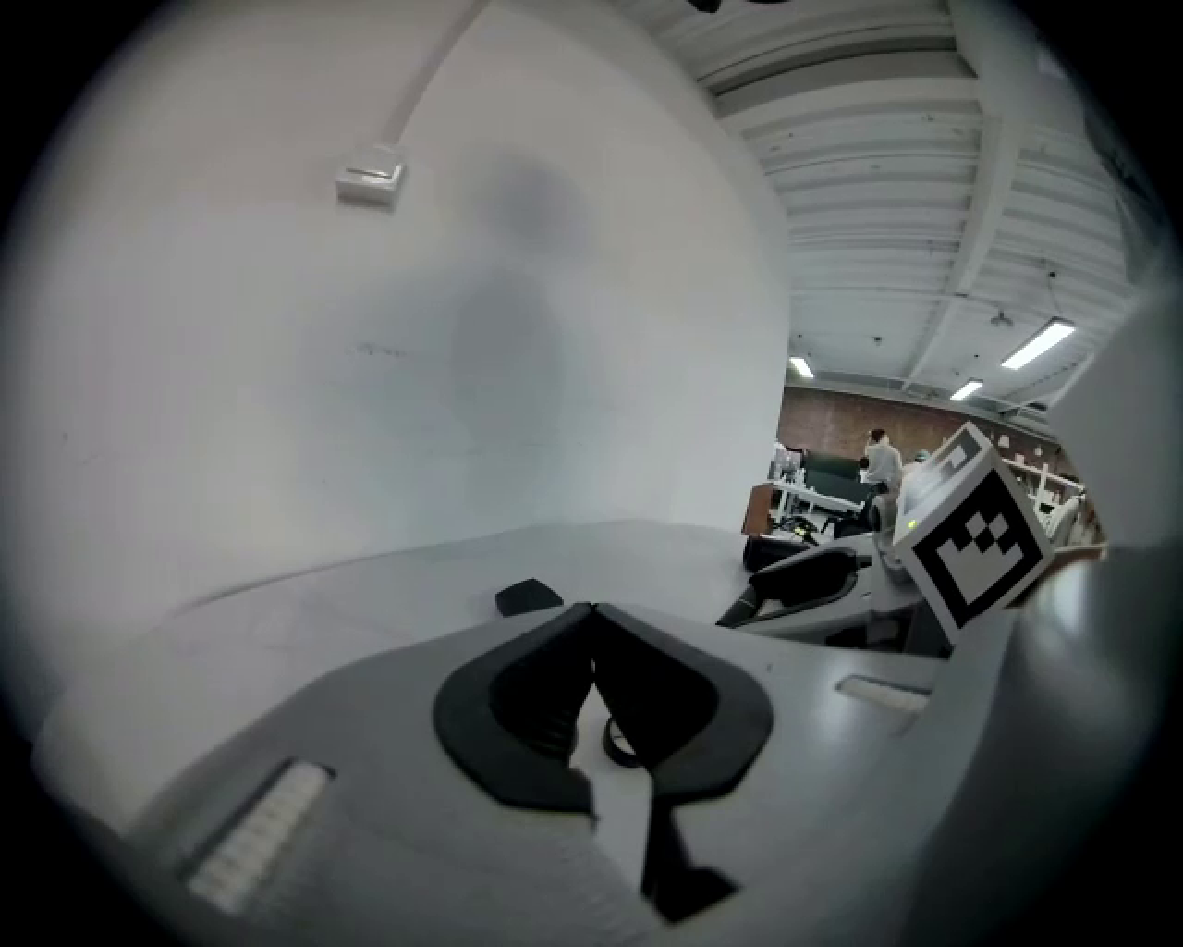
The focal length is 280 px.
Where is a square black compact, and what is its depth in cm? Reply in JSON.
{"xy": [529, 596], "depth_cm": 32.9}
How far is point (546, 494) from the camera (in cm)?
56.3
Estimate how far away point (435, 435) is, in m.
0.401
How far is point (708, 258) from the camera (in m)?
0.722
